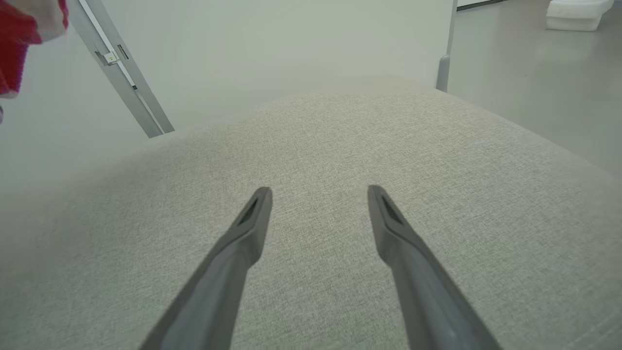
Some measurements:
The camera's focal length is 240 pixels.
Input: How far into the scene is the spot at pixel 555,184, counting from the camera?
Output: approximately 19.6cm
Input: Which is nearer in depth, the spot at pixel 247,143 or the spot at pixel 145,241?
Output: the spot at pixel 145,241
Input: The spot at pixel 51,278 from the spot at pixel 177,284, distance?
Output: approximately 13.0cm
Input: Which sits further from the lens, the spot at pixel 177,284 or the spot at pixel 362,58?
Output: the spot at pixel 362,58
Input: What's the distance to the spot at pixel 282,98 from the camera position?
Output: approximately 44.6cm
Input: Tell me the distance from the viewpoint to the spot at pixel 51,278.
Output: approximately 20.1cm
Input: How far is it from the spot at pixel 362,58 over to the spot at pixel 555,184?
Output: approximately 68.5cm
